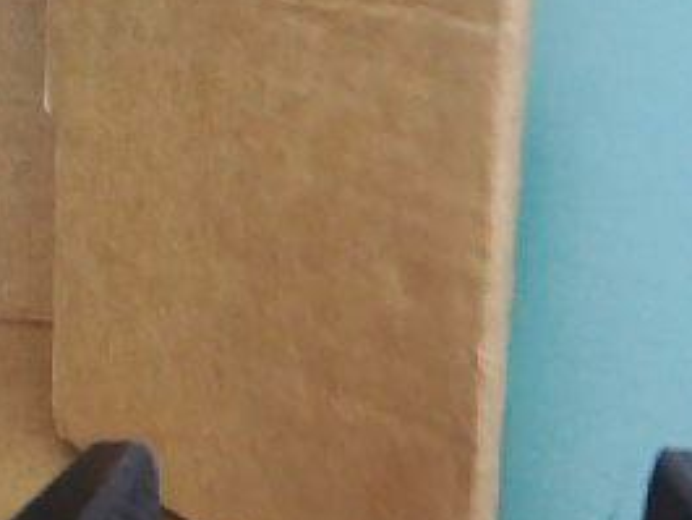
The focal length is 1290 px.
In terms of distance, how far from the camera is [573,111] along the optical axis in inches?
11.89

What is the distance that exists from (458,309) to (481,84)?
1.13 inches

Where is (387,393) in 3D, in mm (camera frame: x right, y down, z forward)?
(6, 18, 174)

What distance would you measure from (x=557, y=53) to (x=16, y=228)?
5.30 inches

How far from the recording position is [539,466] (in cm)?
26.6

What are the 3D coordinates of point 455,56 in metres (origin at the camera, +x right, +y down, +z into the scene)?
(0.014, -0.025, 0.160)

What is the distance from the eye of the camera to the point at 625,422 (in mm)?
269

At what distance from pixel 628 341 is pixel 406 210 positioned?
0.122 meters

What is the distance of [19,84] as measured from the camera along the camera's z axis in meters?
0.301

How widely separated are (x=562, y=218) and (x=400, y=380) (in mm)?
128

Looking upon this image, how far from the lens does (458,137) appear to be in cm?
16.1

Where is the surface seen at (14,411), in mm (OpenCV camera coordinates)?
(-64, 29, 256)

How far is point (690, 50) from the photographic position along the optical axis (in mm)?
306

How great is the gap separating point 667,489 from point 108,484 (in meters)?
0.047

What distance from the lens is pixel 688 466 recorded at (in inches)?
4.51

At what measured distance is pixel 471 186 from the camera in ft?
0.525

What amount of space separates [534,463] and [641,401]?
27 mm

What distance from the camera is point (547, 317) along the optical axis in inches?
11.03
